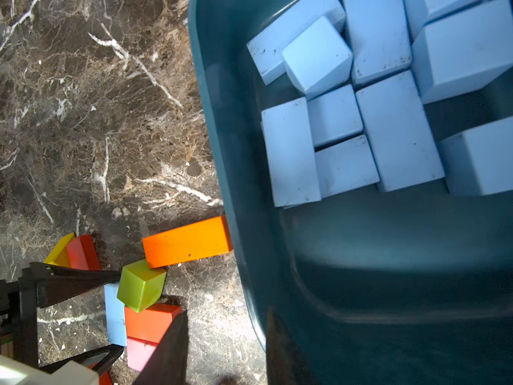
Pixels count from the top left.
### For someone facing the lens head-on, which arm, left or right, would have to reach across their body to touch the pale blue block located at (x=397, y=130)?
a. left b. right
b

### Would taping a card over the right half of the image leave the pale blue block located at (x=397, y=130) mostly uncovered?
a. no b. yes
a

